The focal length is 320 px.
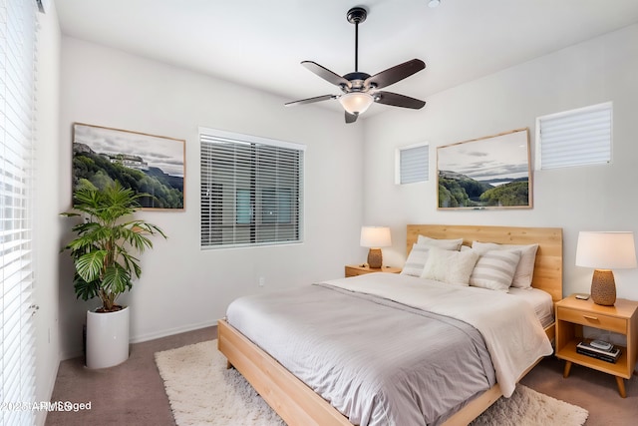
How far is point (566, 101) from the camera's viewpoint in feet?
9.82

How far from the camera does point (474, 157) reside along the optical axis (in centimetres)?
367

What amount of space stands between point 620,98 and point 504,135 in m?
0.91

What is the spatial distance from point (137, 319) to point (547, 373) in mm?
3675

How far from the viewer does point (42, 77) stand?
6.73 feet

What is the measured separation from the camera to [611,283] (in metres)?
2.47

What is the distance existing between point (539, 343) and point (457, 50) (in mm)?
2584

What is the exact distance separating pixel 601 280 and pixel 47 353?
4.06 meters

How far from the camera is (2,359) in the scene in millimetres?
1148

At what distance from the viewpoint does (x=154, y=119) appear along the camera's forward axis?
3.29 m

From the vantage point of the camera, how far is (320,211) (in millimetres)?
4617

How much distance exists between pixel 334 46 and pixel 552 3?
5.52ft

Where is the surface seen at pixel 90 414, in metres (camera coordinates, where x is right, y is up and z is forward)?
(-1.45, -1.28, 2.05)

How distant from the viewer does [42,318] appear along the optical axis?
205 centimetres

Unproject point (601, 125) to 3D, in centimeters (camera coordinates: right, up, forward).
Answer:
(248, 77, 284)

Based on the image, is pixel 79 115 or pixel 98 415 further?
pixel 79 115

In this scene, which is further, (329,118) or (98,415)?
(329,118)

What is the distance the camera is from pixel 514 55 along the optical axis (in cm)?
312

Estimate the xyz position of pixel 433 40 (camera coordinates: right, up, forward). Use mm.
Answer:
(1010, 1527, 2861)

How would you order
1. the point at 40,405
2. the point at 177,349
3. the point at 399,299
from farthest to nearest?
the point at 177,349, the point at 399,299, the point at 40,405

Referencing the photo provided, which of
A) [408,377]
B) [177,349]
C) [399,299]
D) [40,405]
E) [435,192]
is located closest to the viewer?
[408,377]

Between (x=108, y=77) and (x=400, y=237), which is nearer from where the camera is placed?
(x=108, y=77)

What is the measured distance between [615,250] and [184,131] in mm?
3972
